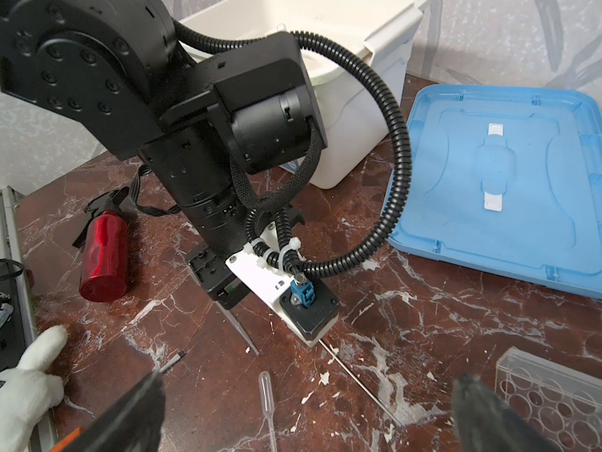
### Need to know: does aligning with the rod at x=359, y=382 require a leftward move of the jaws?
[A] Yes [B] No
B

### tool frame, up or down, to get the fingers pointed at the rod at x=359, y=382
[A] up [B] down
B

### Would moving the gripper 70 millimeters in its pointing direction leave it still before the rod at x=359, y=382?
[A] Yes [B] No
A

